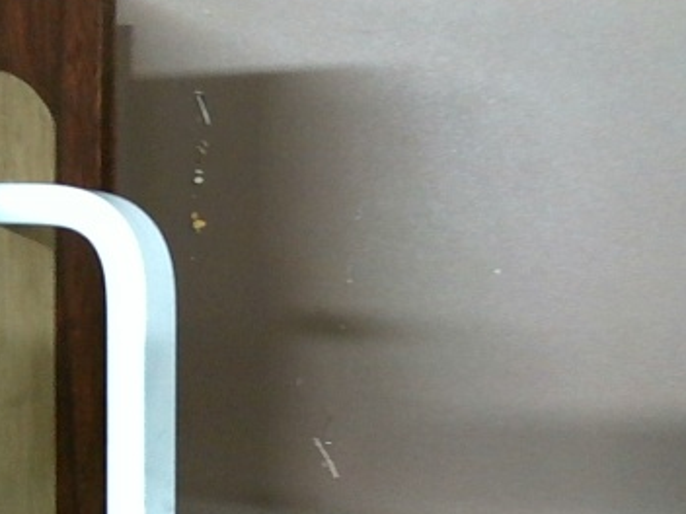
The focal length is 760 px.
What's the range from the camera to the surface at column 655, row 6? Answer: about 0.249 m
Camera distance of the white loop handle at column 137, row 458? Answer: about 0.139 m
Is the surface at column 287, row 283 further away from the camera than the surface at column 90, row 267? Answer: yes
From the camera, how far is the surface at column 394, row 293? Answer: about 0.275 m
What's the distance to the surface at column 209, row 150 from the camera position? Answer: about 0.296 m
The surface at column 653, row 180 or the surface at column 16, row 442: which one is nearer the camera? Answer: the surface at column 16, row 442
